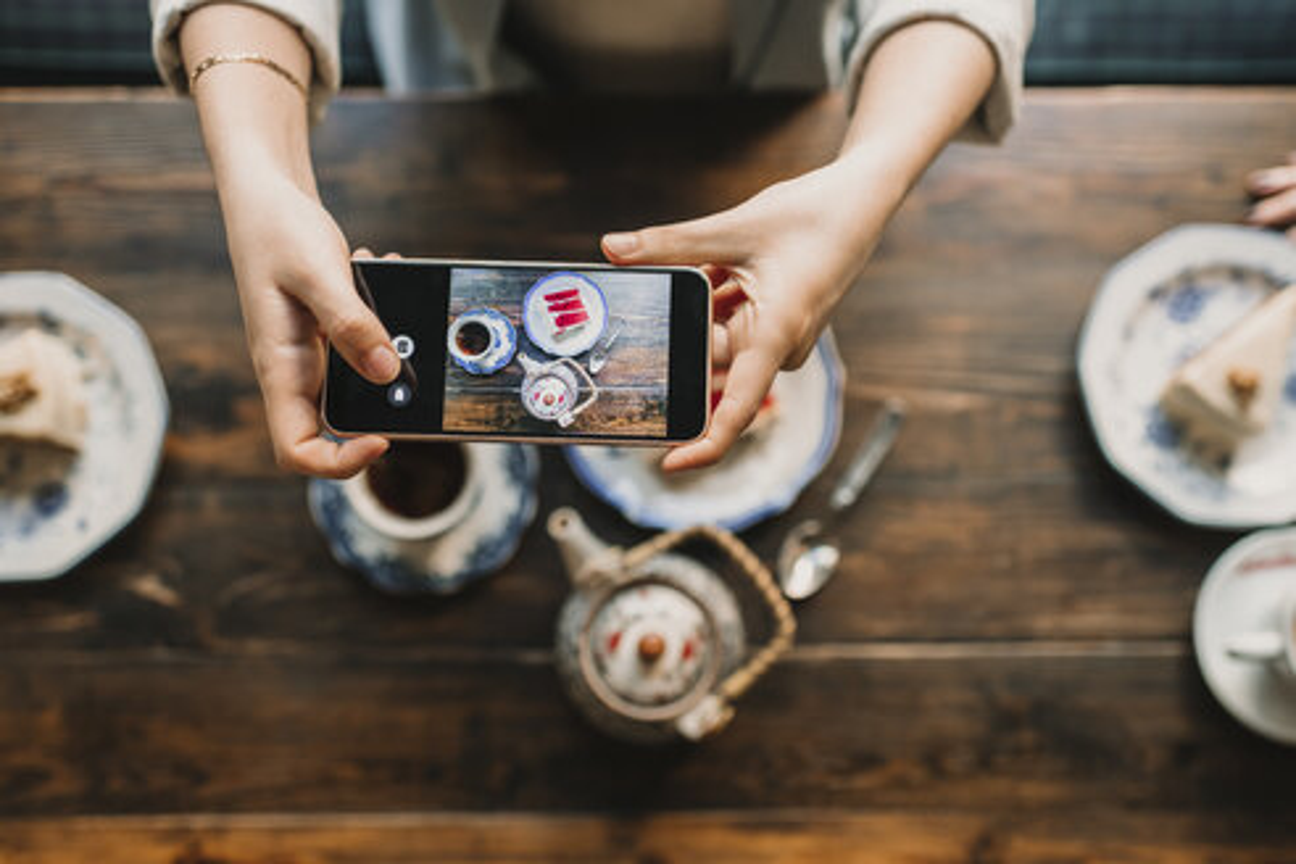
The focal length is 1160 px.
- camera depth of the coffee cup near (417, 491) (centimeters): 64.5
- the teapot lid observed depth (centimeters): 61.2
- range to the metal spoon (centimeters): 68.8
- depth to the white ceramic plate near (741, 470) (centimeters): 68.5
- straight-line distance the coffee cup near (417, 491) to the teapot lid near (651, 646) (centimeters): 15.6
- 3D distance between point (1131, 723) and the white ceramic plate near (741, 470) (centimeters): 27.2
